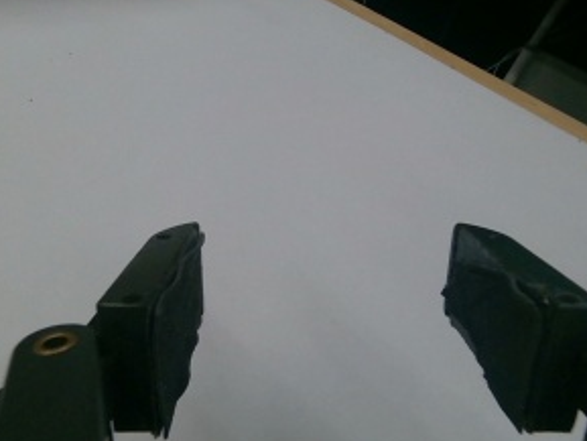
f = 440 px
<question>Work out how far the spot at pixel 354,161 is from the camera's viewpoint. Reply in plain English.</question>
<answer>Measured from the camera, the spot at pixel 354,161 is 26.5 centimetres away.</answer>
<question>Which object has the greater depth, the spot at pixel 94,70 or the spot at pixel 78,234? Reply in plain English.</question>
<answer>In terms of distance to the camera, between the spot at pixel 94,70 and the spot at pixel 78,234 the larger belongs to the spot at pixel 94,70.</answer>
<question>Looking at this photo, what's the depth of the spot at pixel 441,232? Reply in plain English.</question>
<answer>From the look of it, the spot at pixel 441,232 is 23.7 centimetres from the camera.</answer>
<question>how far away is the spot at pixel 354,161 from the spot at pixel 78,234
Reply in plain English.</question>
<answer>The real-world distance between the spot at pixel 78,234 and the spot at pixel 354,161 is approximately 15.6 centimetres.</answer>
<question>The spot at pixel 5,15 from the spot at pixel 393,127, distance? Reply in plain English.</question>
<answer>Going straight from the spot at pixel 5,15 to the spot at pixel 393,127 covers 26.7 centimetres.</answer>
